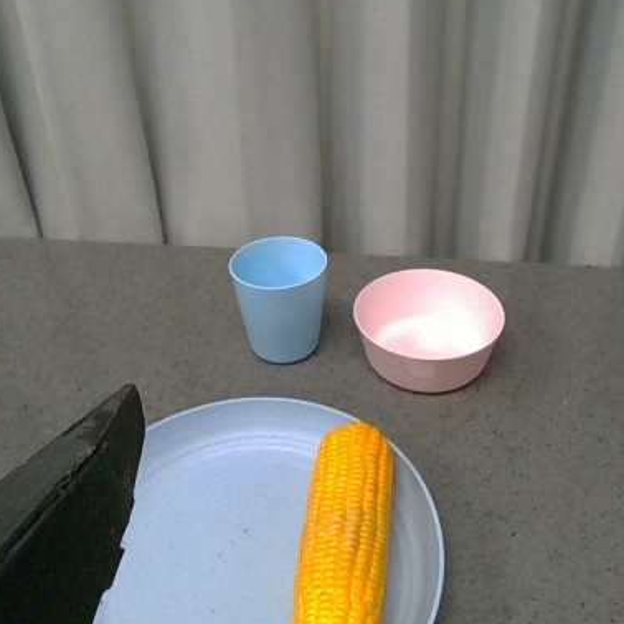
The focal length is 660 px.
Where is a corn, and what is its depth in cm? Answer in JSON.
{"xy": [340, 575], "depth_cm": 32.5}
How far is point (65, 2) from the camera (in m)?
0.577
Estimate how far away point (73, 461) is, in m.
0.079
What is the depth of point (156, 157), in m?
0.684
